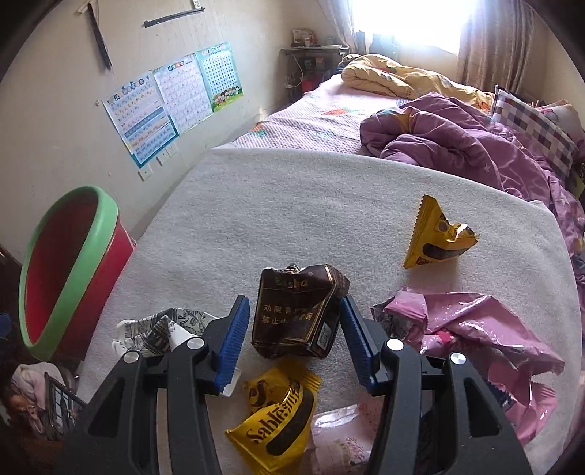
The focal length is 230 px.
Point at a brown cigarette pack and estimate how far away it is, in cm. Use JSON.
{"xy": [298, 312], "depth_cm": 11.2}
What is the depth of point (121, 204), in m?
1.15
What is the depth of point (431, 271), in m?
0.15
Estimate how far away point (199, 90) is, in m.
1.30
